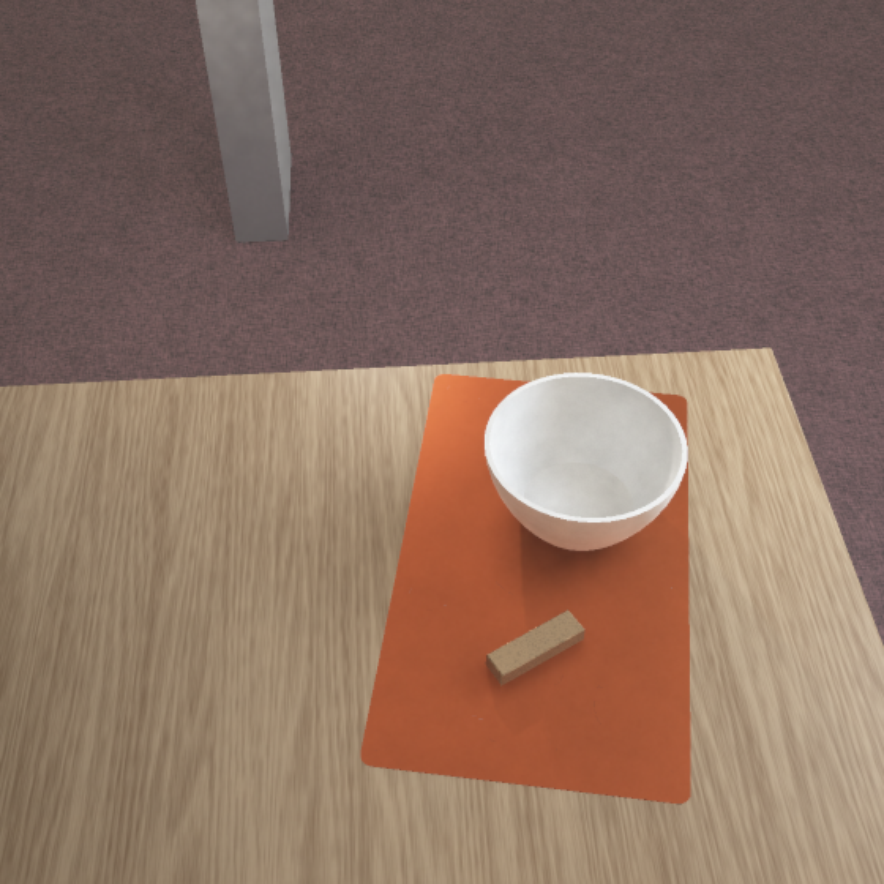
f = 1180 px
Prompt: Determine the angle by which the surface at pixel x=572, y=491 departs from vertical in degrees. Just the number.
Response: 90

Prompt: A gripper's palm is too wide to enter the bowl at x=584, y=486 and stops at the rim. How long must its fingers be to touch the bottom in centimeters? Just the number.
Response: 6

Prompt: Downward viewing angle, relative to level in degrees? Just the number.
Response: 47

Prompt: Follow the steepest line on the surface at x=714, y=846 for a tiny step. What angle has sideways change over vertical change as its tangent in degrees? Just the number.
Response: 90

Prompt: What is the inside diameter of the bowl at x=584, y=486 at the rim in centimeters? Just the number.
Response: 13

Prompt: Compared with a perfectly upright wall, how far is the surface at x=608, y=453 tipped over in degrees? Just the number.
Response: 32

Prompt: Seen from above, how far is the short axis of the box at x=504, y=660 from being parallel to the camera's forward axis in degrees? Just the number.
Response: 32

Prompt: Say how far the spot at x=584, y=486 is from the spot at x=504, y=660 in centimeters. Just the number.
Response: 17

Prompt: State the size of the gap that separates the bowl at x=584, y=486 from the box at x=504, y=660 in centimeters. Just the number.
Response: 4

